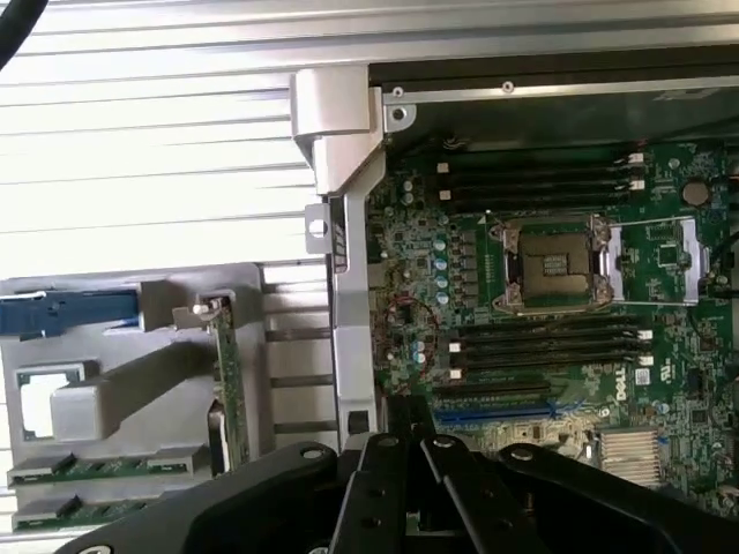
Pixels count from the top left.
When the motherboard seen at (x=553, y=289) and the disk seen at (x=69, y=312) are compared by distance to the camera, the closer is the disk.
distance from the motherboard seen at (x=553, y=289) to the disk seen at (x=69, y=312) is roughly 34.0 centimeters
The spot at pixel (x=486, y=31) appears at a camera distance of 36.7 centimeters.
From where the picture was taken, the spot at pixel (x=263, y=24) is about 36.9 centimeters away.
